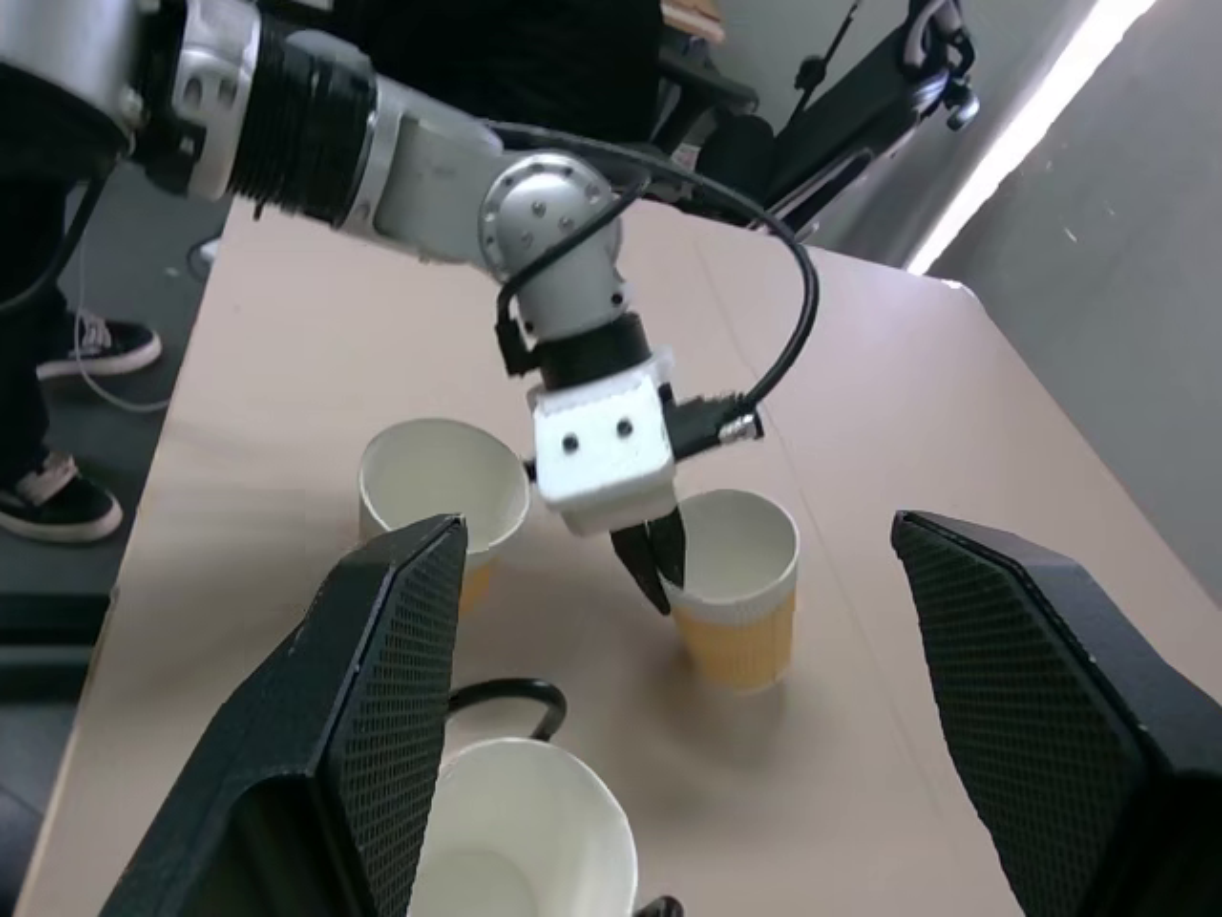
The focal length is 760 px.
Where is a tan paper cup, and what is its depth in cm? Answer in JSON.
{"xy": [732, 606], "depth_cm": 34.3}
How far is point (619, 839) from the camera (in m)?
0.244
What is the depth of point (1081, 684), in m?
0.065
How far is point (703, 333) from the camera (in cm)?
62.6
